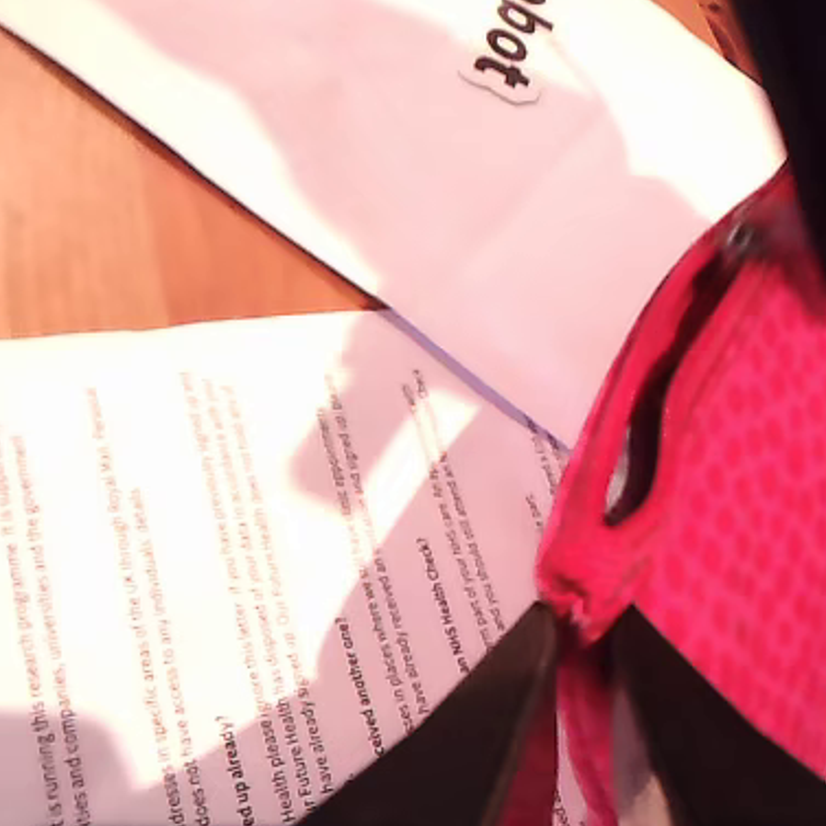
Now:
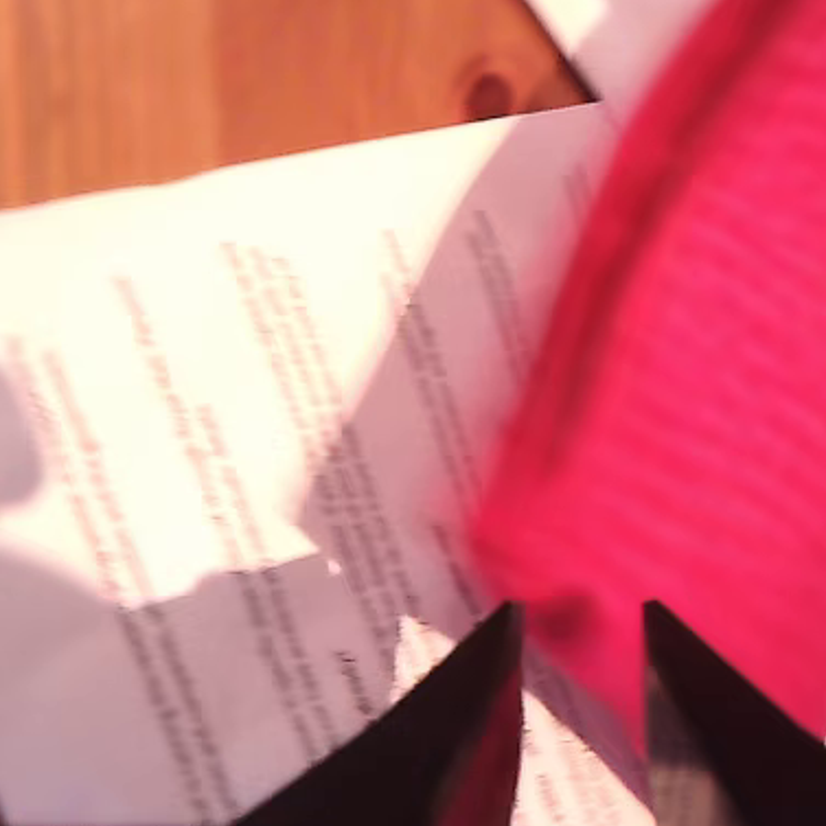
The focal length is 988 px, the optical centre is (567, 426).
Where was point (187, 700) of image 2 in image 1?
out of view
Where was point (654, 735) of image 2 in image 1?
on the gripper
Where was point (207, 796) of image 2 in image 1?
out of view
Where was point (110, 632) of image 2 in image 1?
out of view
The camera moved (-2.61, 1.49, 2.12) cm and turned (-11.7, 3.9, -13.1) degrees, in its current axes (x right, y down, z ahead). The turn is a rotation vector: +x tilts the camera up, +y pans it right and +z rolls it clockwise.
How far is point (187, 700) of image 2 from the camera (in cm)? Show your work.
In image 1: out of view, so can't triangulate
Estimated depth ≈ 17.7 cm
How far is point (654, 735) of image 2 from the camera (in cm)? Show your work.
In image 1: it moves with the camera, so can't triangulate
Estimated depth ≈ 11.6 cm
